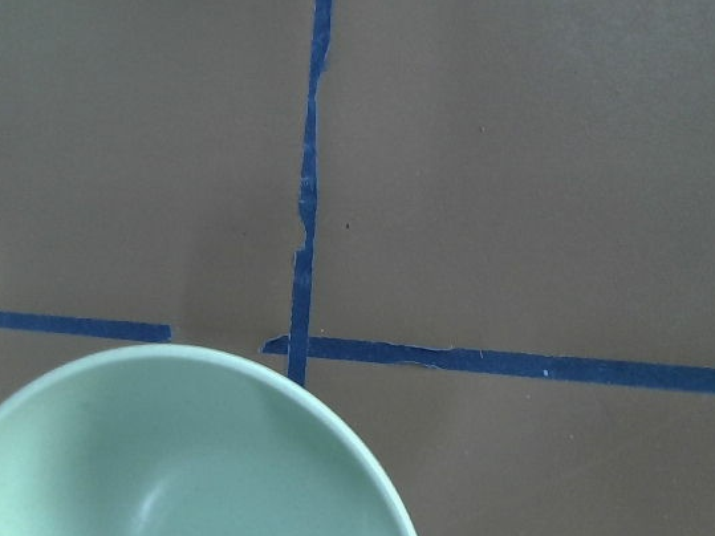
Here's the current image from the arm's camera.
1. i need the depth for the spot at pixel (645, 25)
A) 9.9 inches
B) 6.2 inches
A)
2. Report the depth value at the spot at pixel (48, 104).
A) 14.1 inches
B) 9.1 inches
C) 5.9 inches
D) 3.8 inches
A)
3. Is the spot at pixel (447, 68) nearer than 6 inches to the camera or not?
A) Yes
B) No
B)
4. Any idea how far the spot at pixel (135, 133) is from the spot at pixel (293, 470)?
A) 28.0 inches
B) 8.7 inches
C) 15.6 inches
B)
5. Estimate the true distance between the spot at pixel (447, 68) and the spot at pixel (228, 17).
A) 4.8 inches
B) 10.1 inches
A)
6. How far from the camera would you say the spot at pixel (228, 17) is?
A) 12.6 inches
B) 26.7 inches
A)
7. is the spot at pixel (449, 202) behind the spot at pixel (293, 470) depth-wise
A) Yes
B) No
A)
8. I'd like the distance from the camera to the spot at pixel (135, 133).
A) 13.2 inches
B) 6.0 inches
A)
